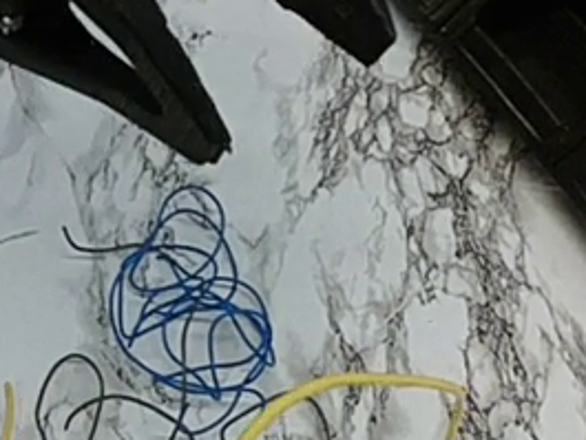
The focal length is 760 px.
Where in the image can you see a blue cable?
[195,295]

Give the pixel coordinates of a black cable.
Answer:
(87, 361)

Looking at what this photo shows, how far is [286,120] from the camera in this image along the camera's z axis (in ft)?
1.562

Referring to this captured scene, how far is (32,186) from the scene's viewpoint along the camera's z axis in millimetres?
412

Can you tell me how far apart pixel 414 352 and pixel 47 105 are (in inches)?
10.24

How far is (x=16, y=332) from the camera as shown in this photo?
372 mm

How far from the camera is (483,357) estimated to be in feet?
1.416

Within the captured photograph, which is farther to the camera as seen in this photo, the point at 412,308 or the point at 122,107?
the point at 412,308

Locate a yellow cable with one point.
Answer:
[365,379]

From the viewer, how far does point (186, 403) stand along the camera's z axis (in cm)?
37.8

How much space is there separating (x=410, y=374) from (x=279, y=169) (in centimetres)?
14.3

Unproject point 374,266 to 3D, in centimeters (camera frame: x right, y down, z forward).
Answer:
(4.8, 2.7, 44.3)

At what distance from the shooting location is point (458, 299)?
446 millimetres

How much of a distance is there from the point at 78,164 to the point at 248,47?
0.145 m

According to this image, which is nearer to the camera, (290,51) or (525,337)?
(525,337)

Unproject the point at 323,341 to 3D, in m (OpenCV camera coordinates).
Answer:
(0.017, 0.066, 0.412)

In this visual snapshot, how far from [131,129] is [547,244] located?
0.899 feet

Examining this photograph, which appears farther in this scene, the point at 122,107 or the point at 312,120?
the point at 312,120

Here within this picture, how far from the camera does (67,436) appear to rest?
354 millimetres

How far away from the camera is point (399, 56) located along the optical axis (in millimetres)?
527
